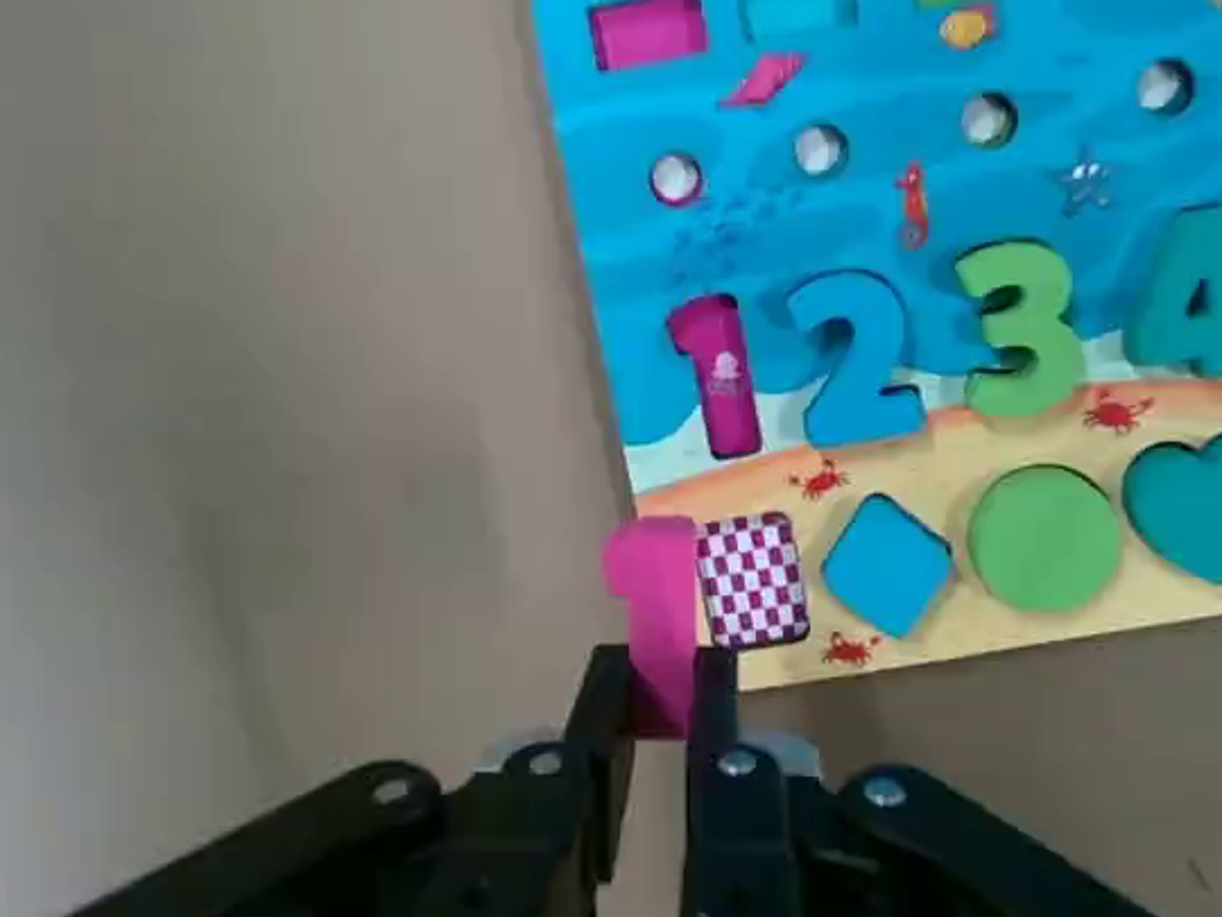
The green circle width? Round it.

~0.03 m.

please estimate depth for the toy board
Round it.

~0.19 m.

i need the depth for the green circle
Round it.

~0.20 m.

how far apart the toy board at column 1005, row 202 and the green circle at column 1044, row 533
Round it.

~0.08 m.

